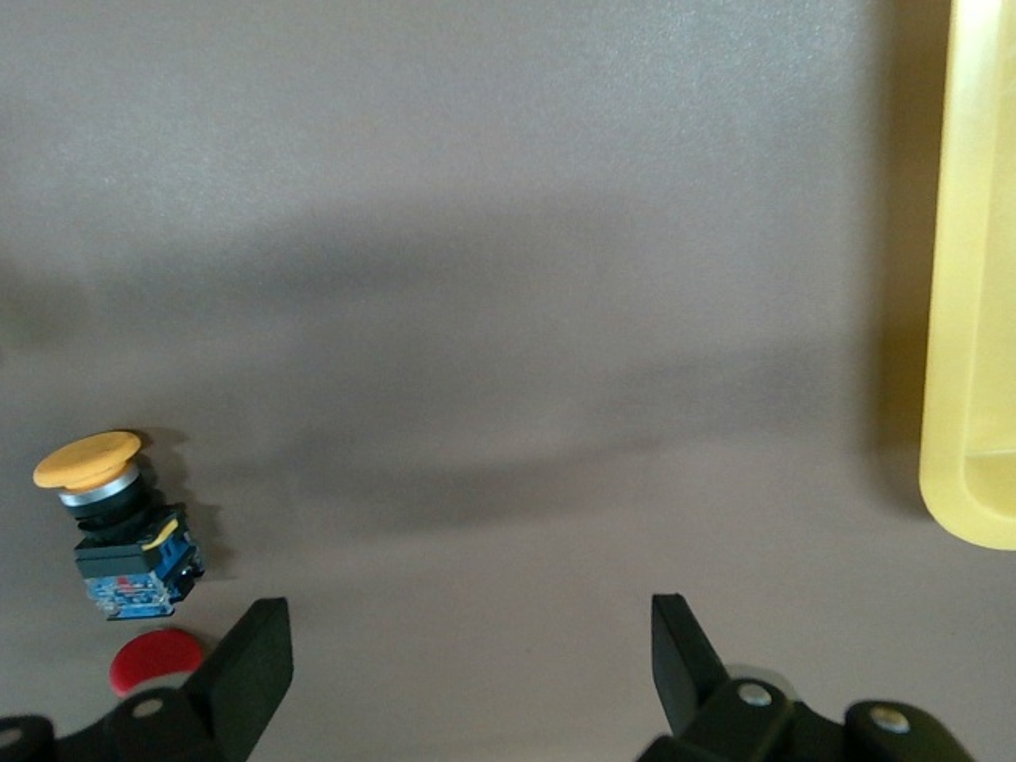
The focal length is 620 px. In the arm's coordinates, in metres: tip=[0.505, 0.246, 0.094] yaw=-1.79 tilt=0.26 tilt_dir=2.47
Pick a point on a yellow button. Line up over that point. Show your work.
Yellow button: at (86, 464)
Spot straight below the gripper: (509, 447)
Error right in the picture ≈ -0.166 m
Error up in the picture ≈ 0.000 m
Picture right, in the arm's axes = (cos(yaw), sin(yaw)) = (cos(-1.79), sin(-1.79)) = (-0.217, -0.976)
Picture up, in the arm's axes = (-sin(yaw), cos(yaw)) = (0.976, -0.217)
Move = error right * picture right + error up * picture up = -0.166 * (-0.217, -0.976) + 0.000 * (0.976, -0.217) = (0.036, 0.162) m
New position = tip + move = (0.505, 0.246) + (0.036, 0.162) = (0.541, 0.408) m
Distance to move = sqrt(0.036^2 + 0.162^2) = 0.166 m
Lined up before moving (within 0.02 m)? 0.166 >= 0.02, so no
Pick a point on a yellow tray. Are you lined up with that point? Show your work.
Yellow tray: at (978, 213)
Spot straight below the gripper: (509, 447)
Error right in the picture ≈ 0.144 m
Error up in the picture ≈ 0.097 m
Picture right, in the arm's axes = (cos(yaw), sin(yaw)) = (cos(-1.79), sin(-1.79)) = (-0.217, -0.976)
Picture up, in the arm's axes = (-sin(yaw), cos(yaw)) = (0.976, -0.217)
Move = error right * picture right + error up * picture up = 0.144 * (-0.217, -0.976) + 0.097 * (0.976, -0.217) = (0.063, -0.162) m
New position = tip + move = (0.505, 0.246) + (0.063, -0.162) = (0.568, 0.084) m
Distance to move = sqrt(0.063^2 + (-0.162)^2) = 0.174 m
Lined up (within 0.02 m)? 0.174 >= 0.02, so no
